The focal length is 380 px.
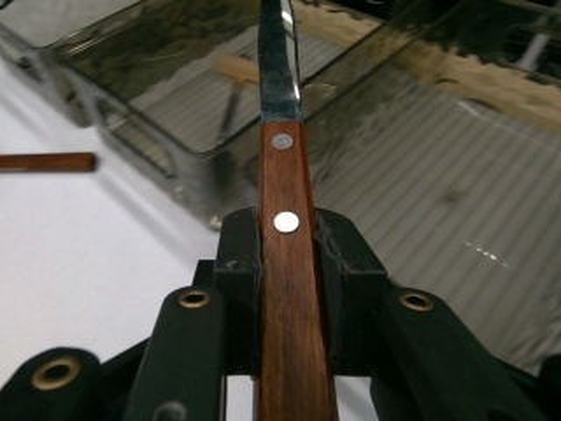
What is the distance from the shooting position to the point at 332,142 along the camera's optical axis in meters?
0.255

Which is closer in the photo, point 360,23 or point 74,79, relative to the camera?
point 74,79

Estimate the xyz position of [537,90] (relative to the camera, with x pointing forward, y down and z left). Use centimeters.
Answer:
(32.1, -9.5, -20.2)

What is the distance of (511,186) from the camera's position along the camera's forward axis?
285mm

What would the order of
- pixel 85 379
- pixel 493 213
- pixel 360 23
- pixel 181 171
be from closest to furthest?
pixel 85 379 < pixel 181 171 < pixel 493 213 < pixel 360 23

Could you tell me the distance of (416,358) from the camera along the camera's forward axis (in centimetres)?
5.8

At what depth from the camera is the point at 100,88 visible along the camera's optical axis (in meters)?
0.233

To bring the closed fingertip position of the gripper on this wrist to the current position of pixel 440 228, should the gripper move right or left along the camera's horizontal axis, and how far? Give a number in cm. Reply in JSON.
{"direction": "right", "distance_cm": 10.7}

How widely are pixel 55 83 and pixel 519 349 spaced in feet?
1.175

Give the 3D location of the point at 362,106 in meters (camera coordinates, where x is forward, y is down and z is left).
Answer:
(0.258, -0.069, -0.053)

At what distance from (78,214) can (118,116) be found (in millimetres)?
78

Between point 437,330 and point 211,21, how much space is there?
360 millimetres

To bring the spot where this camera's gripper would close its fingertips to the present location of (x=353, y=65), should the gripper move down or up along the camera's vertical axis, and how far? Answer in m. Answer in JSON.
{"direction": "up", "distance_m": 0.107}

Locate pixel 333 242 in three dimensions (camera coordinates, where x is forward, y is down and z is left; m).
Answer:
(0.084, 0.007, -0.011)

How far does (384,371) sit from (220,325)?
0.032 meters

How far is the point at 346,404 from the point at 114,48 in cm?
29.8

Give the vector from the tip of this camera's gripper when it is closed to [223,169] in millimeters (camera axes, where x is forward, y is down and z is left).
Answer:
(102, -30, 31)

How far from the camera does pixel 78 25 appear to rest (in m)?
0.410

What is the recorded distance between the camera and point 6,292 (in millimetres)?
230

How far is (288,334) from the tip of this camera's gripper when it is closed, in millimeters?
41

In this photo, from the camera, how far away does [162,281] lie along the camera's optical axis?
235 millimetres

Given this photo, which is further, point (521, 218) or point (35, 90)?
point (35, 90)

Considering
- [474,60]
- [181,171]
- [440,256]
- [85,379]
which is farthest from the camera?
[474,60]

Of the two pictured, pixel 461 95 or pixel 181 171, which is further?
pixel 461 95

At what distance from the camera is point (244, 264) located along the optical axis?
0.244ft

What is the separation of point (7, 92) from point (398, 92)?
367mm

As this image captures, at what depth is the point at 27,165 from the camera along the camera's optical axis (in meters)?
0.284
